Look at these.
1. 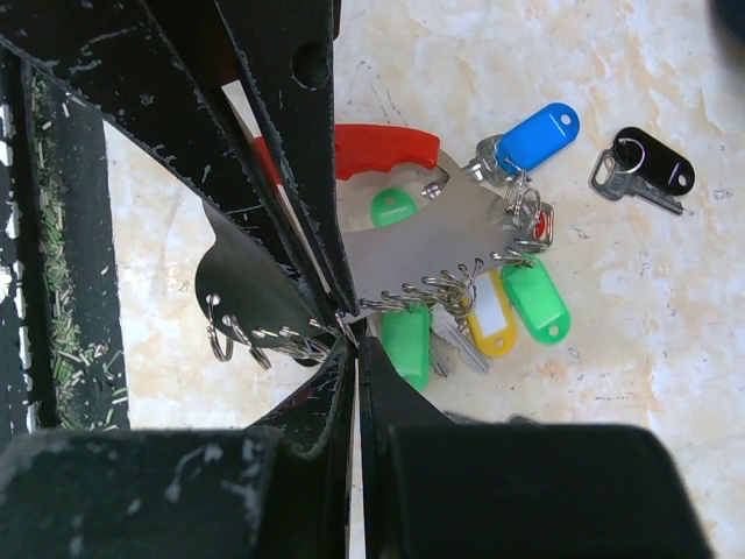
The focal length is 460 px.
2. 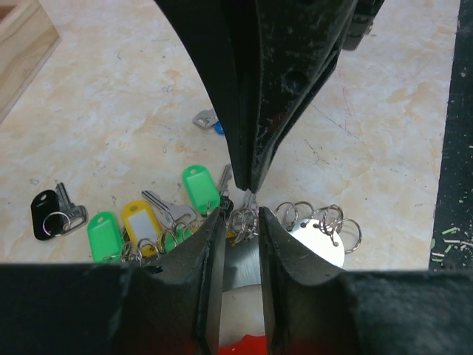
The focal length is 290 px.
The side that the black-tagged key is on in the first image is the right.
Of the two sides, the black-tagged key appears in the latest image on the left.
